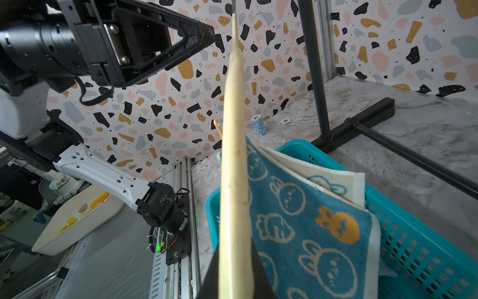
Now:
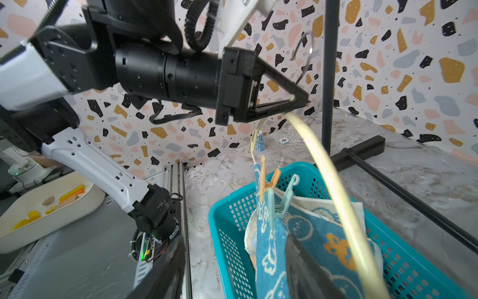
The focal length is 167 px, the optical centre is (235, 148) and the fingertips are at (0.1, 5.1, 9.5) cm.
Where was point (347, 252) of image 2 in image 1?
[340, 225]
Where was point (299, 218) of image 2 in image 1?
[292, 186]
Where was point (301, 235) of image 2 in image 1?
[292, 209]
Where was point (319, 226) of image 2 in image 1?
[312, 198]
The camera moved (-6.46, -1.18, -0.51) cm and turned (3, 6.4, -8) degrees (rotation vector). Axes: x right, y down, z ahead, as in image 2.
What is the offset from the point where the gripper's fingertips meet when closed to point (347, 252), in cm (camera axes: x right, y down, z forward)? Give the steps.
Same point in image 1: (340, 225)
Lens distortion: small
Corrected for the turn = (340, 225) rotated by (-3, -6.4, 8) degrees = (306, 243)
Shift in x = 306 - 347 = -41 px
Pixels from centre = 306 - 235 = 71 px
Depth = (focal length × move right - pixels from centre × move ahead) / shift = (167 × (-6.46) - 71 × (-0.51)) / (-41) = (-1078.82 - (-36.21)) / (-41) = -1042.61 / (-41) = 25.4 cm
Right of the camera ≈ 17.0 cm
Down from the camera ≈ 14.7 cm
From the fingertips = (right, down, depth) - fingertips = (17.0, 14.7, 25.4) - (0.1, 5.1, 9.5) = (16.9, 9.6, 15.9) cm
Would closing now pinch that exact spot? no
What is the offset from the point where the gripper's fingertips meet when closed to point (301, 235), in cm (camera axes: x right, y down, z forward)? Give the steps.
Same point in image 1: (292, 209)
Lens distortion: small
Corrected for the turn = (292, 209) rotated by (-3, -6.4, 8) degrees = (263, 223)
Shift in x = 263 - 301 = -38 px
Pixels from centre = 263 - 235 = 28 px
Depth = (focal length × move right - pixels from centre × move ahead) / shift = (167 × (-6.46) - 28 × (-0.51)) / (-38) = (-1078.82 - (-14.28)) / (-38) = -1064.54 / (-38) = 28.0 cm
Right of the camera ≈ 11.1 cm
Down from the camera ≈ 13.5 cm
From the fingertips = (right, down, depth) - fingertips = (11.1, 13.5, 28.0) - (0.1, 5.1, 9.5) = (11.0, 8.4, 18.5) cm
Would closing now pinch that exact spot? no
